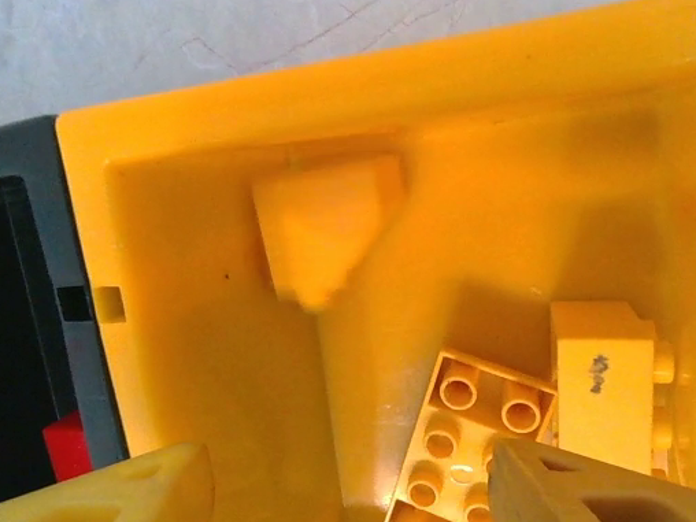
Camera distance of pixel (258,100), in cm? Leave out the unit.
8.0
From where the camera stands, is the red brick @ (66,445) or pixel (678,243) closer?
pixel (678,243)
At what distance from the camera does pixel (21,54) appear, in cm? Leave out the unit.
18.8
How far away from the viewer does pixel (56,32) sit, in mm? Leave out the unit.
182
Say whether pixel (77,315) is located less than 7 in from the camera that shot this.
Yes.
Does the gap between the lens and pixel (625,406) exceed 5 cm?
Yes.
